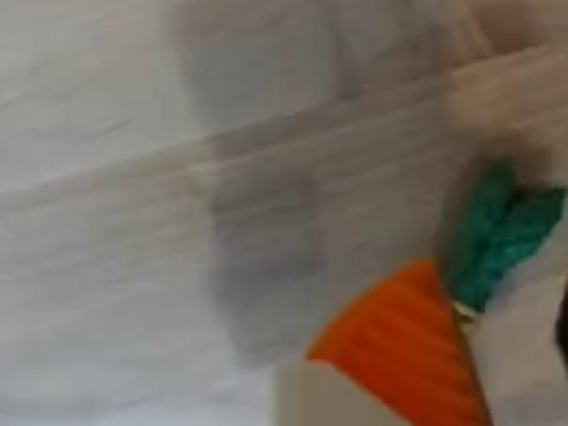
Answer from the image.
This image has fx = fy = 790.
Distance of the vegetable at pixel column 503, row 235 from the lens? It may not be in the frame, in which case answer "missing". ~27.6 cm.
